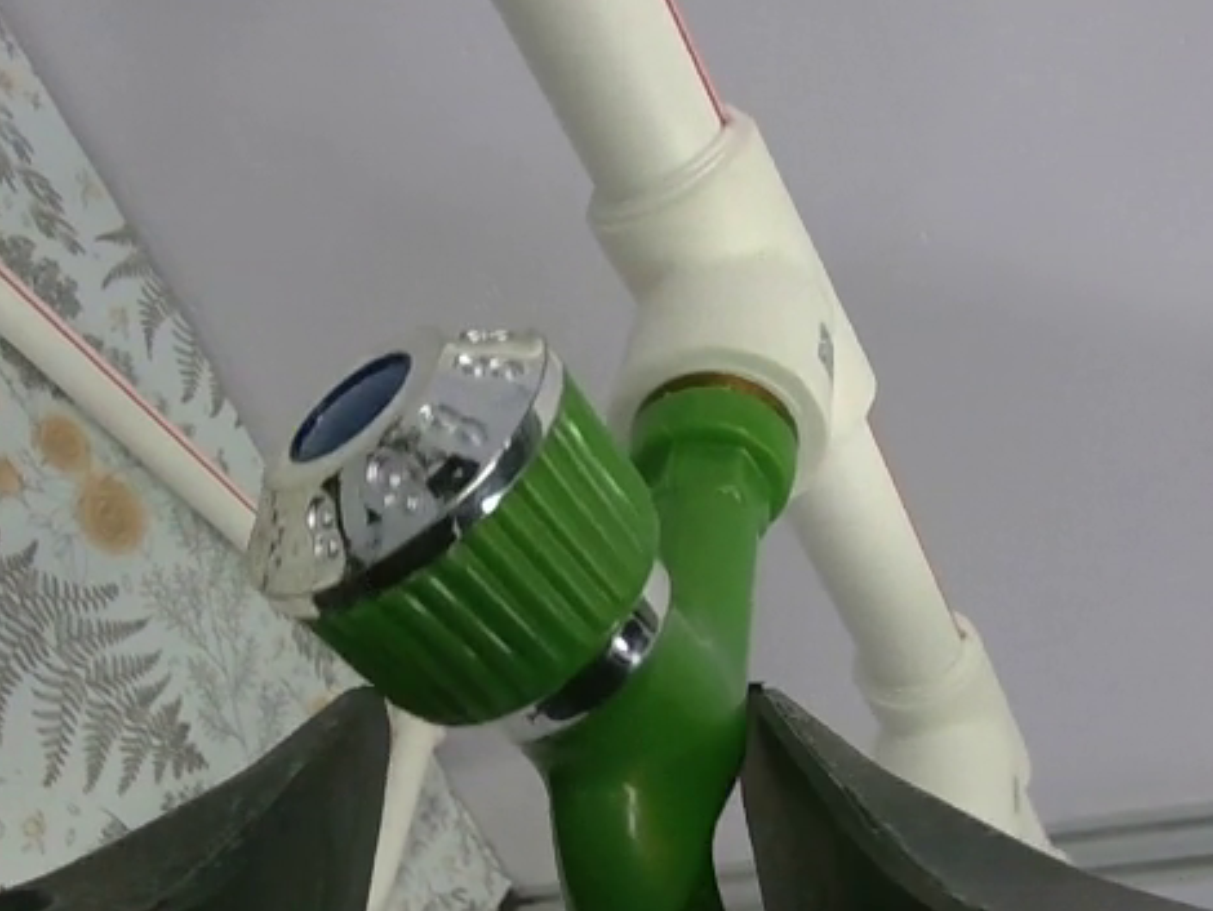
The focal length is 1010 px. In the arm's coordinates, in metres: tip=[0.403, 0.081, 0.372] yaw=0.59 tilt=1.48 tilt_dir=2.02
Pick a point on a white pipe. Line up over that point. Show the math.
White pipe: at (600, 37)
Spot straight below the gripper: (562, 713)
Gap right in the image ≈ -0.035 m (as if seen from straight overhead; perspective puts the point's pixel right of the landing spot)
Gap up in the image ≈ 0.095 m
Image right, in the arm's axes = (cos(yaw), sin(yaw)) = (cos(0.59), sin(0.59)) = (0.831, 0.556)
Image up, in the arm's axes = (-sin(yaw), cos(yaw)) = (-0.556, 0.831)
Move = gap right × image right + gap up × image up = -0.035 × (0.831, 0.556) + 0.095 × (-0.556, 0.831) = (-0.082, 0.059) m
Goal = tip + move = (0.403, 0.081) + (-0.082, 0.059) = (0.321, 0.140) m
Length of the move = √((-0.082)² + 0.059²) = 0.101 m
Lined up before the move (within 0.02 m)? 0.101 ≥ 0.02, so no
